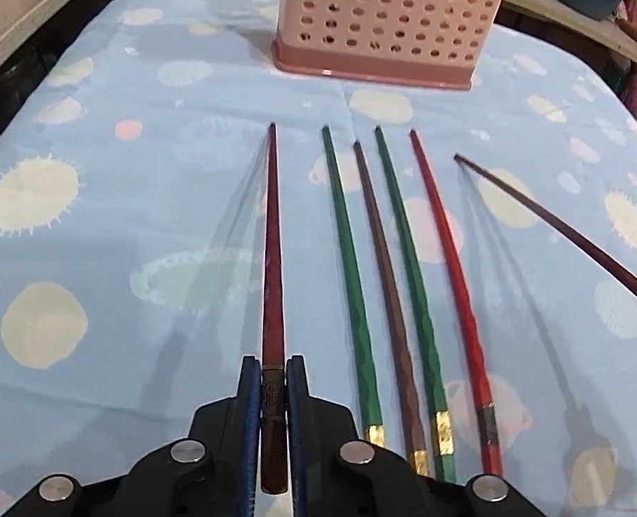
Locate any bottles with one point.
I can't find the bottles in this picture.
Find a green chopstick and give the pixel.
(346, 264)
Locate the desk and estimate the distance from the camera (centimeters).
(103, 236), 21.2 cm
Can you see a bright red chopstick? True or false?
true
